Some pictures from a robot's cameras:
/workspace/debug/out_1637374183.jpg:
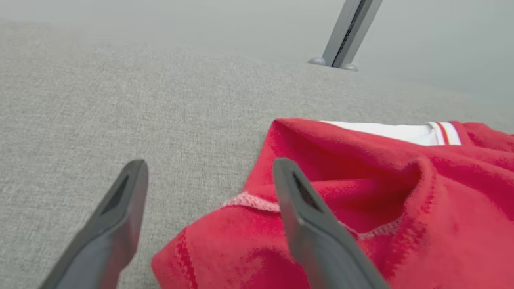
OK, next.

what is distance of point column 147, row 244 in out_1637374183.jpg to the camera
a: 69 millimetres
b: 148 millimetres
b: 148 millimetres

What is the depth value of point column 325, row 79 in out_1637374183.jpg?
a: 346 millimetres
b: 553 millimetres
a: 346 millimetres

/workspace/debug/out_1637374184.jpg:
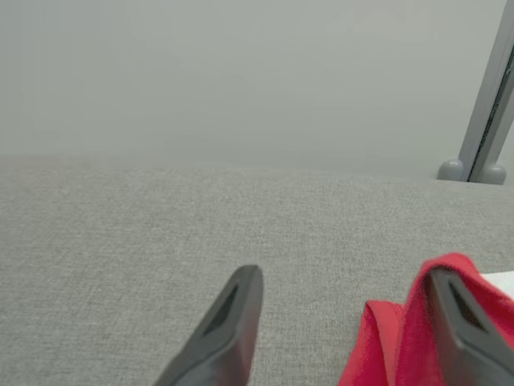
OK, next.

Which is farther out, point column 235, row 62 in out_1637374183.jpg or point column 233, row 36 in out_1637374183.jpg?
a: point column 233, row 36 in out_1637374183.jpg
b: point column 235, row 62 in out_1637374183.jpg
a: point column 233, row 36 in out_1637374183.jpg

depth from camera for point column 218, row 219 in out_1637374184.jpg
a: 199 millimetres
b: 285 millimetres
b: 285 millimetres

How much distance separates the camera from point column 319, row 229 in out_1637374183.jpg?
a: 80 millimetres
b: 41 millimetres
a: 80 millimetres

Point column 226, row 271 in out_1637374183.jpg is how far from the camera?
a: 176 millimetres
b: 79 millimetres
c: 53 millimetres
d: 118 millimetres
d: 118 millimetres

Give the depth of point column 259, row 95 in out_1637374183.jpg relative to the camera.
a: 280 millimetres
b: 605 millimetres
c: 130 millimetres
a: 280 millimetres

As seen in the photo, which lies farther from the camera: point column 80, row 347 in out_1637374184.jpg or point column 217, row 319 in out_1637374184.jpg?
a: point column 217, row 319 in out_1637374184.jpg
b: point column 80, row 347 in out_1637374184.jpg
b: point column 80, row 347 in out_1637374184.jpg

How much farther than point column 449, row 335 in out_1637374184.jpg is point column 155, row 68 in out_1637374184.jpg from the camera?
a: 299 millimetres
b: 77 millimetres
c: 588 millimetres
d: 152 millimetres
c: 588 millimetres

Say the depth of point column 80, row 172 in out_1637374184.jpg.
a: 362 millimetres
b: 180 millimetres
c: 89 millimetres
a: 362 millimetres

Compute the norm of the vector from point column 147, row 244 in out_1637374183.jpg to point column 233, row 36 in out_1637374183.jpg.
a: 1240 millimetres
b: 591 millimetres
b: 591 millimetres

